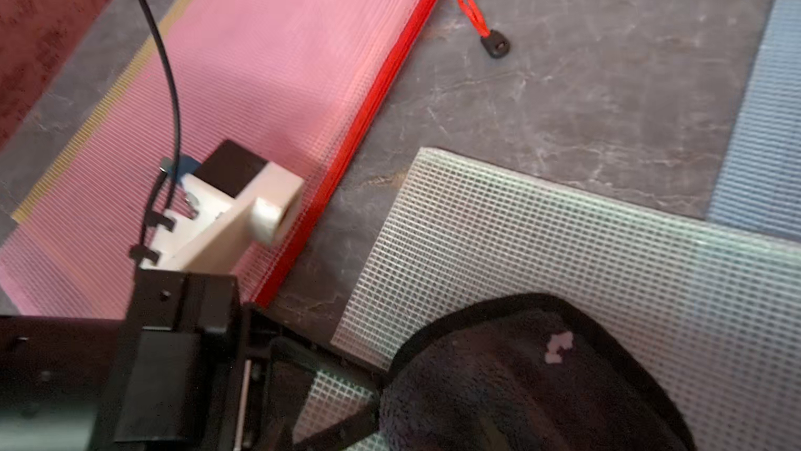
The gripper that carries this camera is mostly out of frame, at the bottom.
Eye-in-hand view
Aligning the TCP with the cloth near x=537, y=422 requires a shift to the right.
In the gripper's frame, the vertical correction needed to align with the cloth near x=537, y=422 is 3.3 centimetres down.
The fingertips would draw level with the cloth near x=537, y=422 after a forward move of 3.3 centimetres.
